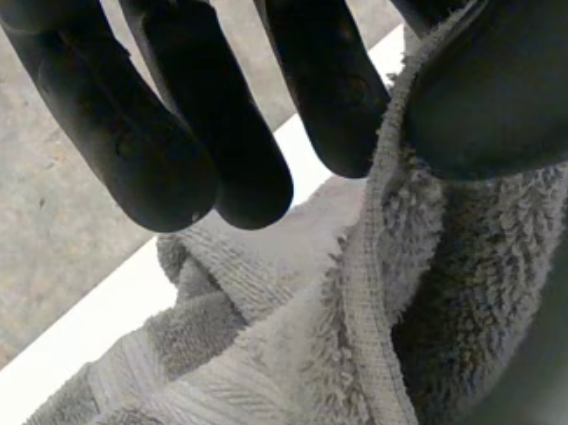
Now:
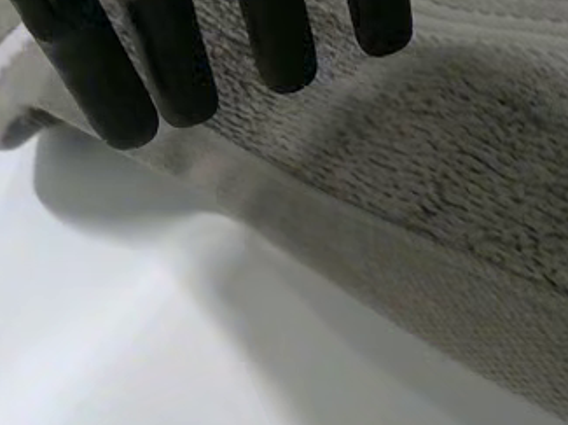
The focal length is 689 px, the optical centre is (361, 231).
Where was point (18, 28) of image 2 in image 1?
[101, 285]
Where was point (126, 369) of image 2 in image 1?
out of view
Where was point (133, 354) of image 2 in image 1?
out of view
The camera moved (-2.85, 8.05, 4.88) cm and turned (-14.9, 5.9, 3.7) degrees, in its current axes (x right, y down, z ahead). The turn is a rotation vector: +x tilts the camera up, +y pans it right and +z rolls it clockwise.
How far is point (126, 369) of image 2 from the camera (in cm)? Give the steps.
In image 1: out of view, so can't triangulate
Depth: about 25.3 cm
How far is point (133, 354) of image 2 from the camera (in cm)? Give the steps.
In image 1: out of view, so can't triangulate
Depth: about 25.7 cm
